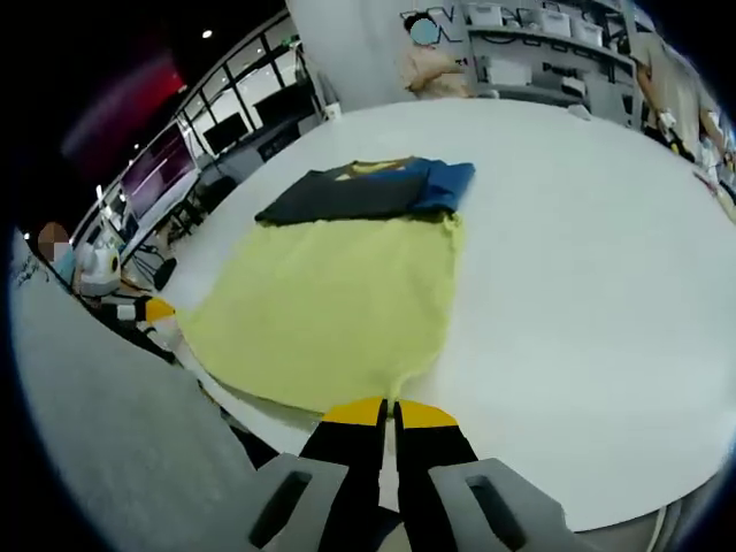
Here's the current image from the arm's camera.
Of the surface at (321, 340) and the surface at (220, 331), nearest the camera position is the surface at (321, 340).
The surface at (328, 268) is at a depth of 0.28 meters.
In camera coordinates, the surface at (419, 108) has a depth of 0.73 meters.
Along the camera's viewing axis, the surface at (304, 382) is 0.18 meters out.
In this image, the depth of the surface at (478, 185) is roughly 0.31 meters.
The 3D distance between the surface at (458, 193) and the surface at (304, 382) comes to 0.28 meters.
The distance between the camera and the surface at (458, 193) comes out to 0.29 meters.
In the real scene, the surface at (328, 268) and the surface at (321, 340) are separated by 0.10 meters, point to point.
